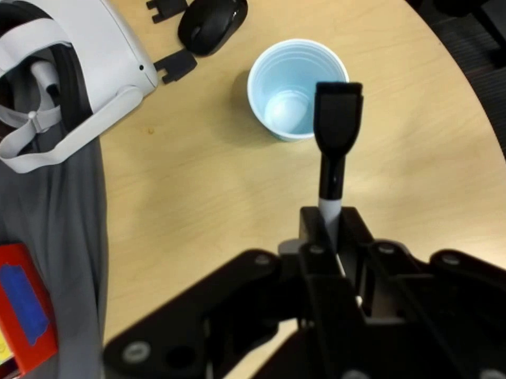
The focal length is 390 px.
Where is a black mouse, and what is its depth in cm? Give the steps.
Location: (213, 17)
Endpoints: (178, 27), (238, 27)
Apparent span = 238 - 178 = 60 px
True span ~ 7.2 cm
Depth = focal length * true span / apparent span = 390 * 7.2 / 60 = 46.8 cm
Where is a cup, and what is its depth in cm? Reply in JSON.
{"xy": [297, 63], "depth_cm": 40.4}
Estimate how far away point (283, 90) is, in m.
0.463
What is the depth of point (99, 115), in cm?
41.0
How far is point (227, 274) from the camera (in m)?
0.113
